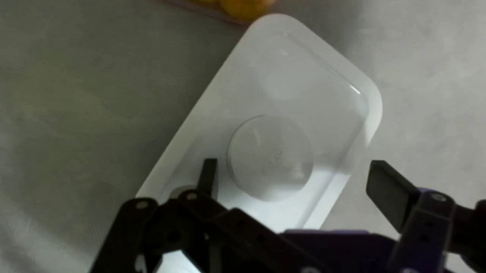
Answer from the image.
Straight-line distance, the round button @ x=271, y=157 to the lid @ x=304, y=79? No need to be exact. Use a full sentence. Measured in 3D, the distance from the round button to the lid is 57 mm.
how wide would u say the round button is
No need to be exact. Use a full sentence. The real-world width of the round button is close to 56 mm.
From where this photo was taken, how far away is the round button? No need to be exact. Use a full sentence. The camera's distance to the round button comes out to 183 mm.
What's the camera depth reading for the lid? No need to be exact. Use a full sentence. The range from the camera to the lid is 186 mm.
